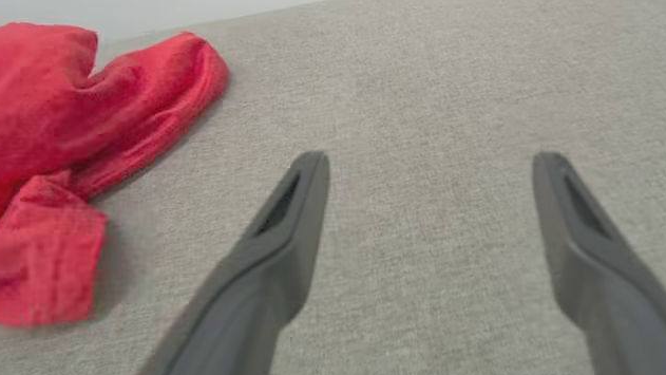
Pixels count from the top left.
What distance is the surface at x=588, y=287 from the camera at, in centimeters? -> 7.9 centimeters
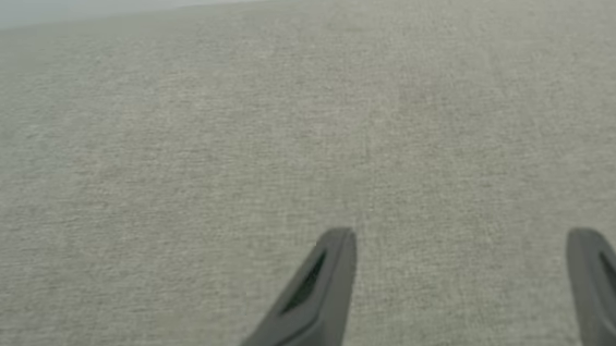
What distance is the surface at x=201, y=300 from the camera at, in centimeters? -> 18.2 centimeters
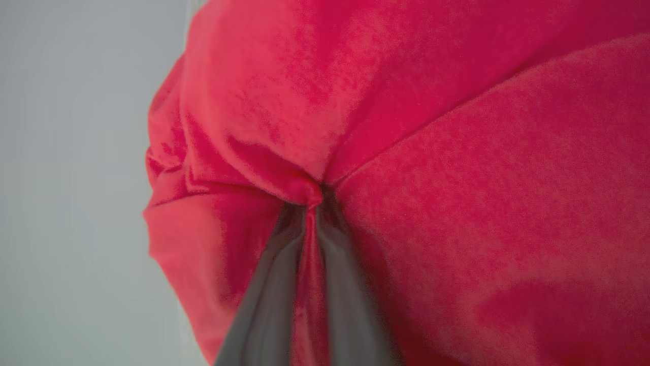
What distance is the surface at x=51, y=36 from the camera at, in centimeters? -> 22.6 centimeters
